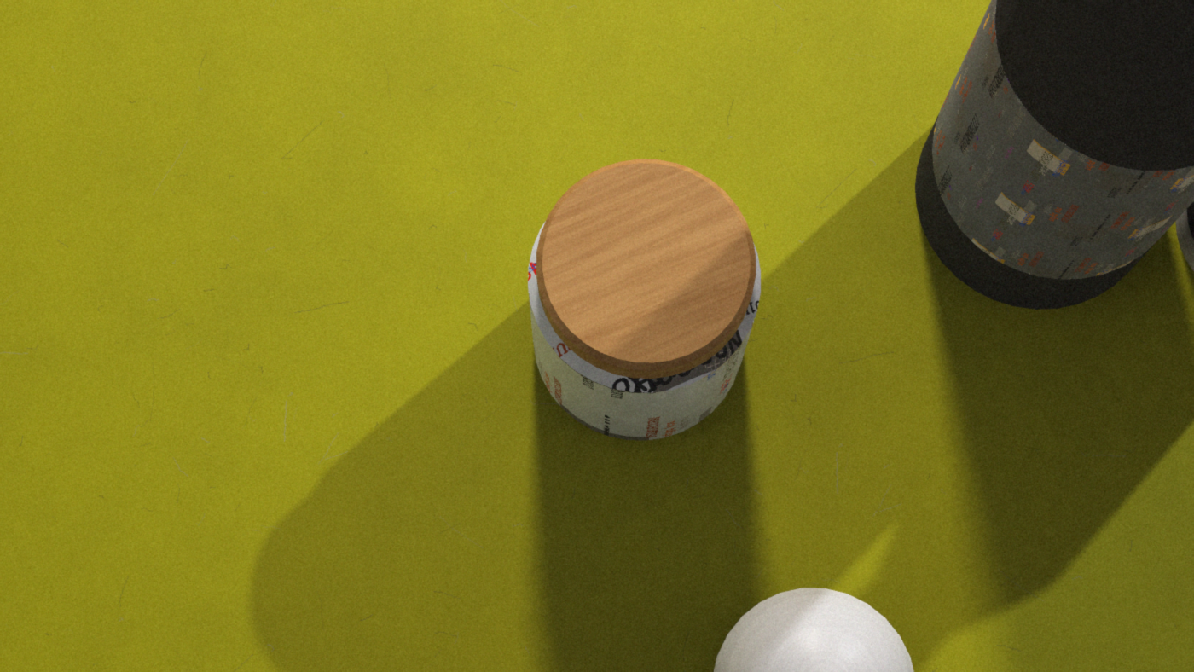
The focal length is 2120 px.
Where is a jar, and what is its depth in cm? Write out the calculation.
Pixel: (642, 298)
Edges: (530, 299), (758, 299)
Size in pixels = 758 - 530 = 228 px
Real size ~ 7.3 cm
Distance from the camera = focal length * real size / size in pixels = 2120 * 7.3 / 228 = 67.9 cm
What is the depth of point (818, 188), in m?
0.772
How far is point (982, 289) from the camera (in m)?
0.758
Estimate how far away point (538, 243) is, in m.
0.662
